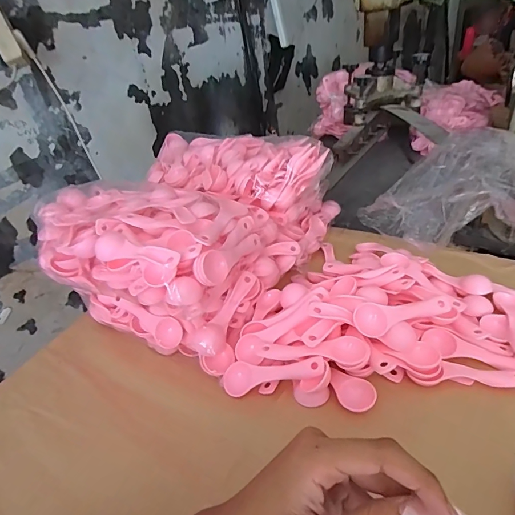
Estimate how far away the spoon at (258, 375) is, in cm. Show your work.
Edge pixels: (222, 384), (323, 359)
True span across the view ≈ 10.8 cm
Span in pixels = √((323 − 222)² + (384 − 359)²) = 104 px
Focal length ≈ 380 px
Distance from the camera = focal length × true span ÷ span in pixels = 380 × 10.8 ÷ 104 = 39.5 cm
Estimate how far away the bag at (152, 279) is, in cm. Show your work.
Edge pixels: (35, 212), (295, 264)
True span across the view ≈ 35.7 cm
Span in pixels = √((295 − 35)² + (264 − 212)²) = 265 px
Distance from the camera = focal length × true span ÷ span in pixels = 380 × 35.7 ÷ 265 = 51.2 cm
